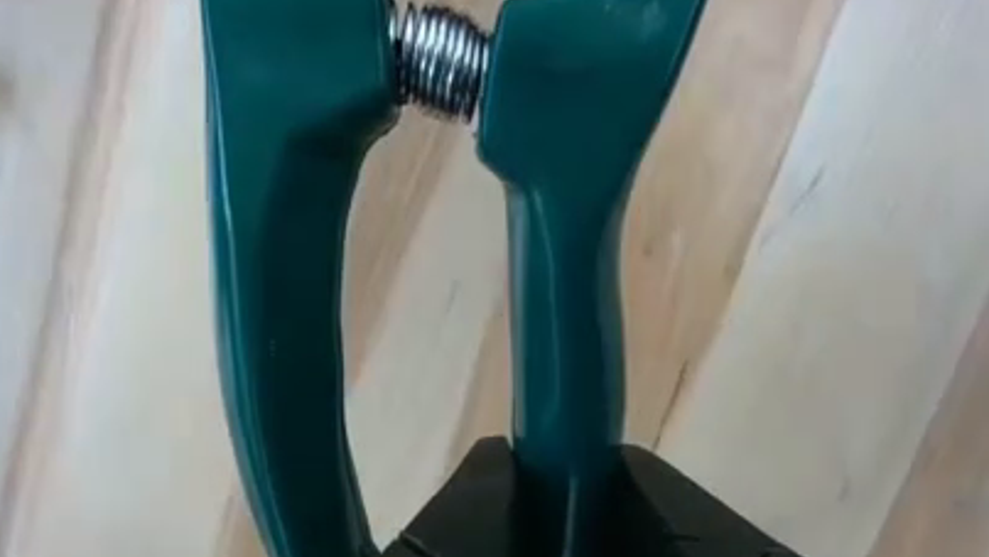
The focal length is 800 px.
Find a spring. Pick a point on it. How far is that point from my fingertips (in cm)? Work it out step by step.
Where the fingertips would meet: pixel (564, 475), depth ~ 11.0 cm
Spring: pixel (438, 38), depth ~ 8.5 cm
Ahead = object depth - fingertip depth = 8.5 - 11.0 = -2.5 cm
Right of the fingertips ~ -1.6 cm
Down from the fingertips ~ -5.1 cm
Total distance = sqrt(ahead**2 + right**2 + down**2) = sqrt((-2.5)**2 + (-1.6)**2 + (-5.1)**2) = 5.9 cm
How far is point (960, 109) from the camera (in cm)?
15.7
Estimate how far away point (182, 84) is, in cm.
18.1
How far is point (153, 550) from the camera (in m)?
0.197
